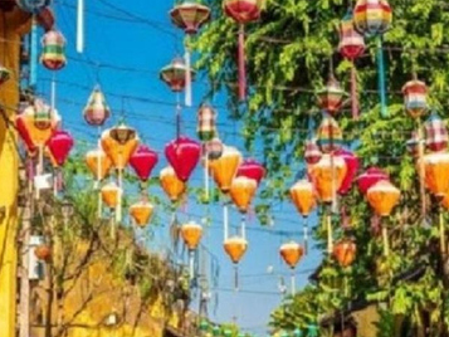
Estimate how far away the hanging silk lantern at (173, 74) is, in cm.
833.6
